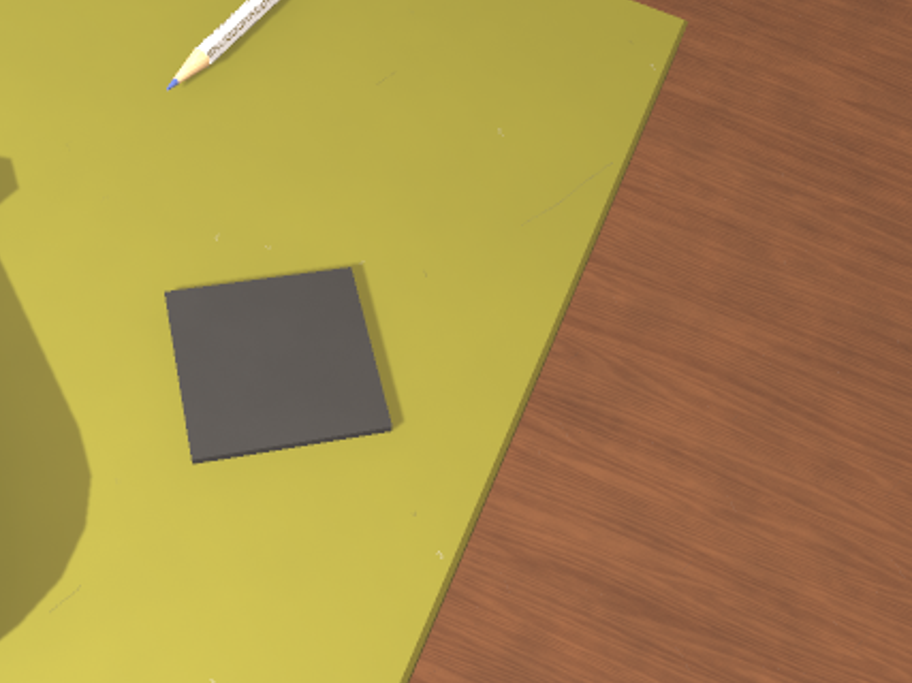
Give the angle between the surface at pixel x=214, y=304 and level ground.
Around 0°

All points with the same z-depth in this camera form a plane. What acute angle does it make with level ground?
Around 33°

